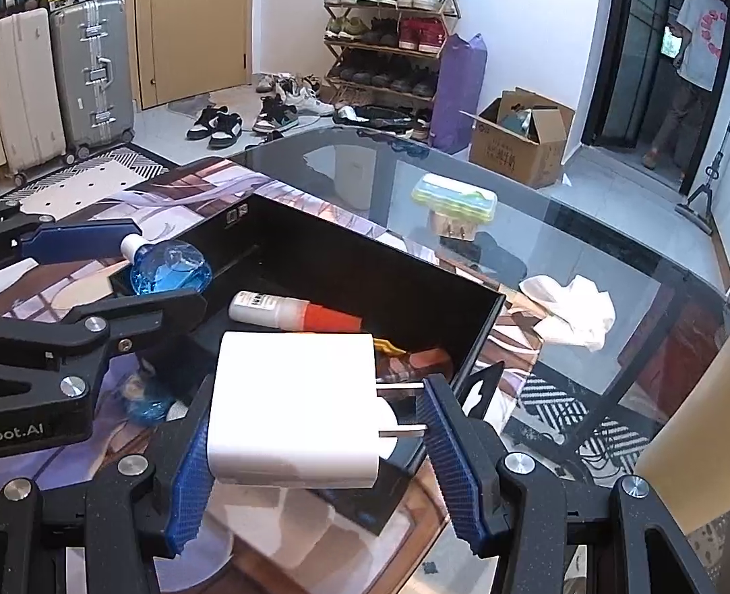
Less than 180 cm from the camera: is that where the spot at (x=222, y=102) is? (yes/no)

no

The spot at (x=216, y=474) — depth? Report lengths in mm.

92 mm

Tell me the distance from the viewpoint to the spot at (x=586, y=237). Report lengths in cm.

45.2 cm

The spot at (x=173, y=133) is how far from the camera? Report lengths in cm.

177.2 cm

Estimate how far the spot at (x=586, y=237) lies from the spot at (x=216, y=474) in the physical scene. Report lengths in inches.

19.2 in

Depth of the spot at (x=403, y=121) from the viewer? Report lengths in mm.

1134 mm

